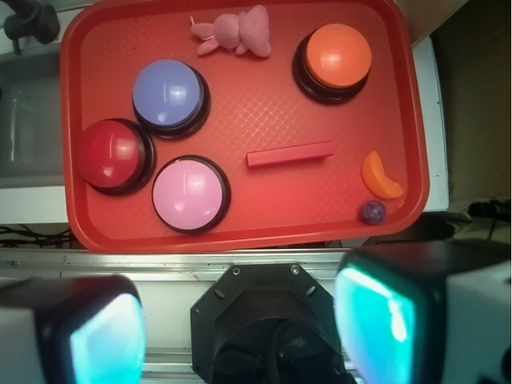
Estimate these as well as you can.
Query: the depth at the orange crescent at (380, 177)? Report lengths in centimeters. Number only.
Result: 29.0
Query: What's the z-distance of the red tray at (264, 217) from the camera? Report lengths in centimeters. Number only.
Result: 29.8
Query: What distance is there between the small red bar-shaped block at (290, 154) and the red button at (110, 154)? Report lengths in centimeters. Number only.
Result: 18.4
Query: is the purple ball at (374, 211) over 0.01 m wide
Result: Yep
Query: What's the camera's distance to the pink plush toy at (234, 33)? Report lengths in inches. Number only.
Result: 10.8
